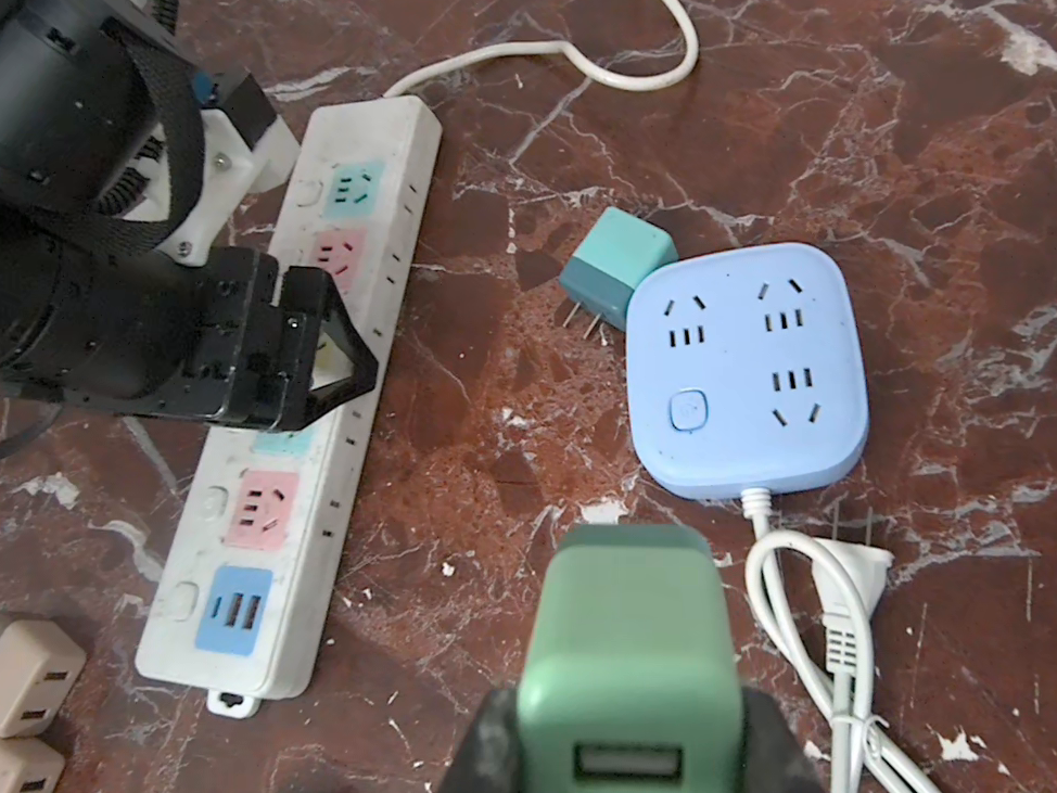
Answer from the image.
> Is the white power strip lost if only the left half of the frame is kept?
no
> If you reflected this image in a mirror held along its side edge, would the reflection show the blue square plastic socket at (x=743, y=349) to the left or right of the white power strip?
left
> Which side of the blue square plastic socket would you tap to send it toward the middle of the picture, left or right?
right
